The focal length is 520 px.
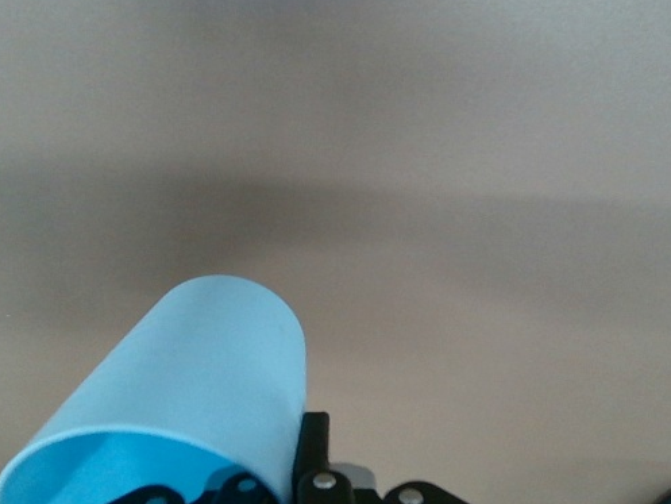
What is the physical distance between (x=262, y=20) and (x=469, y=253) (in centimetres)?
16.8

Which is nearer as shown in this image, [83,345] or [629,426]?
[629,426]

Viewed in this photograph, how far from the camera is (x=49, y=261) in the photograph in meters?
0.347

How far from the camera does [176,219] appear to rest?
0.318m

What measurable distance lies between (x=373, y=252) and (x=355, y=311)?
4.6 cm

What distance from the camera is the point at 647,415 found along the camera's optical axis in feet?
1.129

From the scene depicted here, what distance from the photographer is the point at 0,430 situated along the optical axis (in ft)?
1.470

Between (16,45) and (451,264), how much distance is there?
26.9 cm

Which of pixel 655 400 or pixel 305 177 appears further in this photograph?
pixel 655 400

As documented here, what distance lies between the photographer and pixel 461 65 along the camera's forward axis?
0.252m

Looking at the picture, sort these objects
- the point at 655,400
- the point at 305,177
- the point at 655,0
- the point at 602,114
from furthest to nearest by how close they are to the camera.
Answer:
the point at 655,400 → the point at 305,177 → the point at 602,114 → the point at 655,0

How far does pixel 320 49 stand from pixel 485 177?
0.108 meters

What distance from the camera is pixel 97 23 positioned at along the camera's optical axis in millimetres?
264

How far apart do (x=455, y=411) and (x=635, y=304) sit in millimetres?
136

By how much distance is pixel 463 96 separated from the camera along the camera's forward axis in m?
0.259

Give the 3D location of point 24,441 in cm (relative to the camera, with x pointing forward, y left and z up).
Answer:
(45.2, 27.0, -16.5)

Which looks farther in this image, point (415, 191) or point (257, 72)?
point (415, 191)

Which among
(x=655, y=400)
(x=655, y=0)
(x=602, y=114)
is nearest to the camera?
(x=655, y=0)

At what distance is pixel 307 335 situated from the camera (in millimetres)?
349

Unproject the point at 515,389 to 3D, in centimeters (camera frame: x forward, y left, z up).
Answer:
(34.9, -12.0, -9.2)

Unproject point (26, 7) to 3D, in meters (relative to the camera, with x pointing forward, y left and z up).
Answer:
(0.265, 0.159, 0.126)

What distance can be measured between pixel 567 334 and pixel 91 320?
0.320 m

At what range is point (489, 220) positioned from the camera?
0.290 metres
